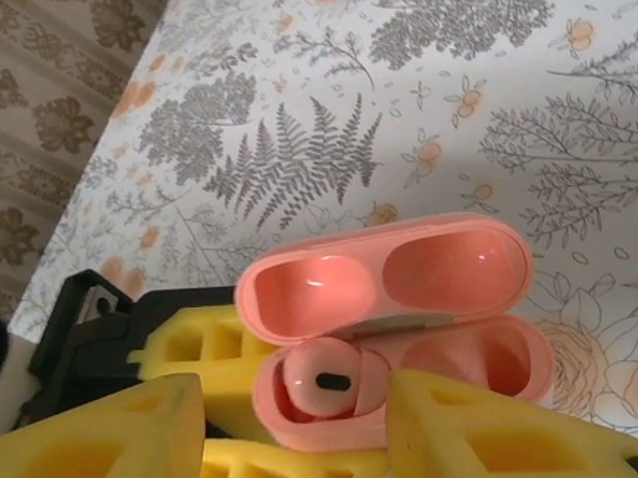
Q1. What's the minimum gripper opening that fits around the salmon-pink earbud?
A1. About 1.6 cm, judging by the image.

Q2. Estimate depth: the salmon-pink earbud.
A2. Maybe 11.3 cm.

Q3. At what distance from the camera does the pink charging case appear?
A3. The depth is 11.8 cm.

